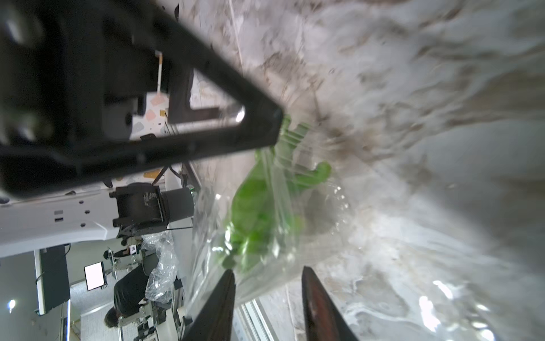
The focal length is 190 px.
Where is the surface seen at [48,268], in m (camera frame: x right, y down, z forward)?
(-0.735, 0.309, 0.637)

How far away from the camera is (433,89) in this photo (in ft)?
0.335

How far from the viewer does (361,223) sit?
0.142m

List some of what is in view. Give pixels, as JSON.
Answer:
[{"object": "container", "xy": [265, 212]}]

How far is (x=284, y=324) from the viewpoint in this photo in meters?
0.233

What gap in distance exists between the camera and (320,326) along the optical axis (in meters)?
0.064

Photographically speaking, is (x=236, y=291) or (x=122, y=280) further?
(x=122, y=280)

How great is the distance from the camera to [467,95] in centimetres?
9.3

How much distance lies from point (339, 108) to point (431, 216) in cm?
8.6

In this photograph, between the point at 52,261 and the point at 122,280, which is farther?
the point at 122,280

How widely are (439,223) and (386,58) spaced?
0.095 meters

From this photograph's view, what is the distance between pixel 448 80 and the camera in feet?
0.319

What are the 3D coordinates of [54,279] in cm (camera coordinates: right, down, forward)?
(-74.1, 35.5, 66.0)

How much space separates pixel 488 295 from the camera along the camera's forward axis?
96 mm

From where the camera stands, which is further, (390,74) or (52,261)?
(52,261)

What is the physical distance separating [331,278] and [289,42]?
200 millimetres

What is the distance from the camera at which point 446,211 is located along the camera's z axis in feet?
0.341

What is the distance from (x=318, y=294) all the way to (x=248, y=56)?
0.230 m
